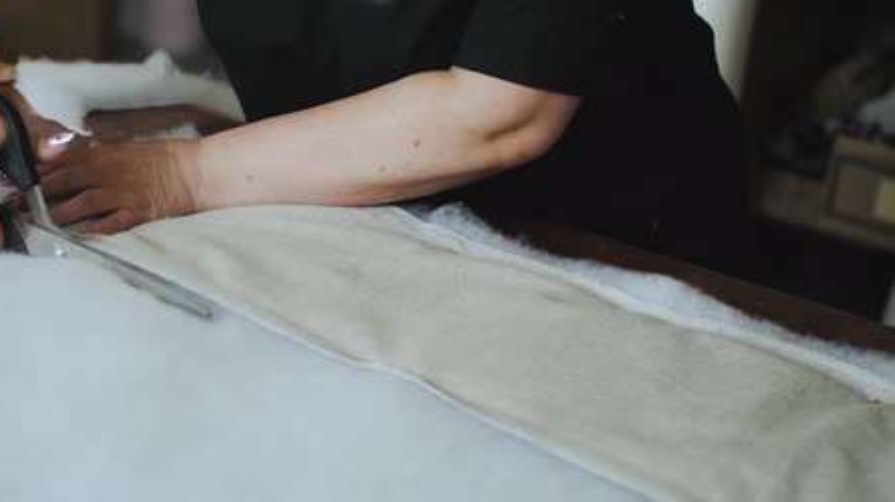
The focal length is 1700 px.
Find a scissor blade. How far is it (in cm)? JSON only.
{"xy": [116, 265], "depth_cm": 108.0}
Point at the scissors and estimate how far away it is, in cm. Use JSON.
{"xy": [58, 238], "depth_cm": 110.5}
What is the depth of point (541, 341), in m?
1.018
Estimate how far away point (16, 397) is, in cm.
94.8
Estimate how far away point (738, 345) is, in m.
1.028
